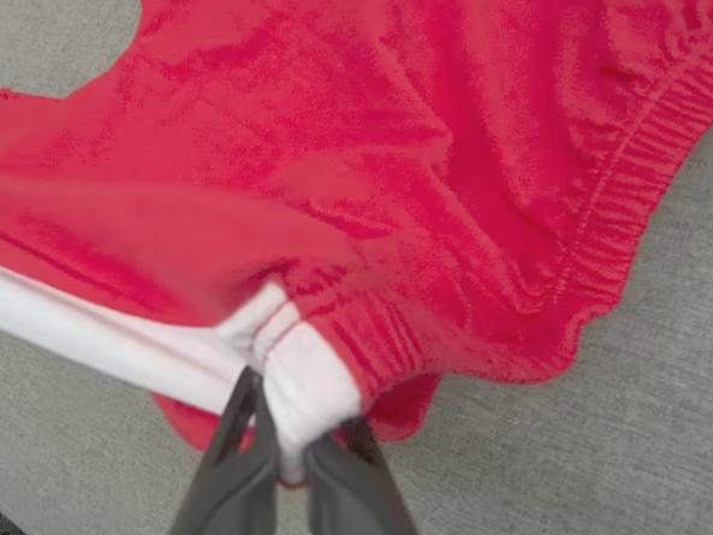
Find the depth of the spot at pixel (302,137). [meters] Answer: About 0.228 meters
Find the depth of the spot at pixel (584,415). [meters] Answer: About 0.178 meters
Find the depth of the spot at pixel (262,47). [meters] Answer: About 0.246 meters
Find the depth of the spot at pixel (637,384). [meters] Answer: About 0.176 meters
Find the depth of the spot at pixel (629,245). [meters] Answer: About 0.179 meters
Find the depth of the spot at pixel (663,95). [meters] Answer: About 0.179 meters
